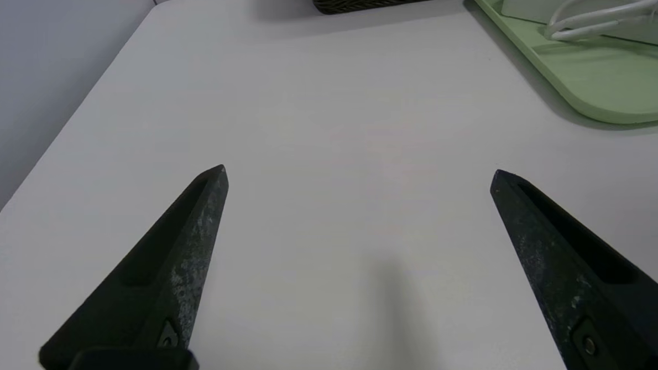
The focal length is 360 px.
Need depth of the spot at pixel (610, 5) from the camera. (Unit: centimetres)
29 centimeters
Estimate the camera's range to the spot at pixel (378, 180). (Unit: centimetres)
23 centimeters
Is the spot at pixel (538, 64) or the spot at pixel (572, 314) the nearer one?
the spot at pixel (572, 314)
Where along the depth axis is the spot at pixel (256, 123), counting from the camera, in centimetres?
30 centimeters
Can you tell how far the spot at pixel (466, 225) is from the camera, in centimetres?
20 centimeters
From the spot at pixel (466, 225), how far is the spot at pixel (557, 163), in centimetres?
8 centimeters
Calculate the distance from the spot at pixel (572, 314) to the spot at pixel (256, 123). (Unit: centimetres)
26 centimeters
